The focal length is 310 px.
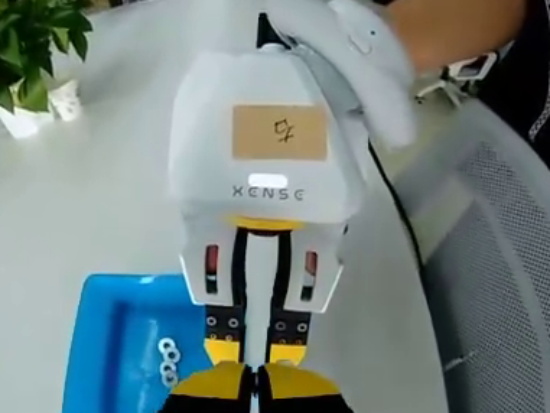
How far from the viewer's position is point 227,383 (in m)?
0.086

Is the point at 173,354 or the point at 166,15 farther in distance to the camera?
the point at 166,15

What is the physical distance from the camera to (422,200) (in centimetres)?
35.5

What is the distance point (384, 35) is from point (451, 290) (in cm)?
31.5

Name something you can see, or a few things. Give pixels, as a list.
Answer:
- grey mesh chair [521, 299]

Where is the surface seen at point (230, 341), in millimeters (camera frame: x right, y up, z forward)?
(-24, -75, 156)

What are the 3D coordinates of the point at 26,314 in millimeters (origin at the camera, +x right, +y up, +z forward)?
(-279, -117, 243)

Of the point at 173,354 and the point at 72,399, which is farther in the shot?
the point at 173,354

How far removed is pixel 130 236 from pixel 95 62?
24.82 inches

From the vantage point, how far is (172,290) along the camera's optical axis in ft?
0.789

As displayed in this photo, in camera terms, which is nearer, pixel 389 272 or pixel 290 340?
pixel 290 340

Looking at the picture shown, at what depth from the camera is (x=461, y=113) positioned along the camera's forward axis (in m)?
0.283

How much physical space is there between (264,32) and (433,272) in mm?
335

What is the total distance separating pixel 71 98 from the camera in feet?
1.471

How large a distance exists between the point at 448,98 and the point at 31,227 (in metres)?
2.511

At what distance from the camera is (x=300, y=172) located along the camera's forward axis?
80 millimetres

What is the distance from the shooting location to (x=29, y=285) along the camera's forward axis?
0.872 ft

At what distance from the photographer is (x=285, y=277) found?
0.156m
